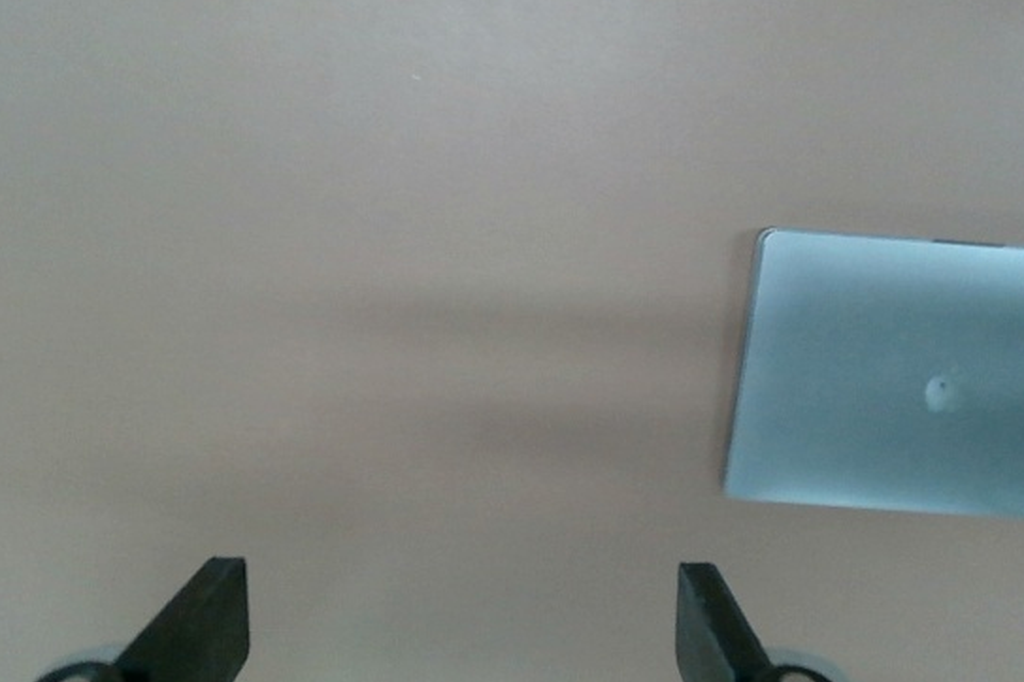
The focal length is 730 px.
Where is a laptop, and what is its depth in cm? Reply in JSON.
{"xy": [926, 375], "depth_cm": 54.3}
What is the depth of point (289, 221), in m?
0.523
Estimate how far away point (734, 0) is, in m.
0.490
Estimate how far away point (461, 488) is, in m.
0.569
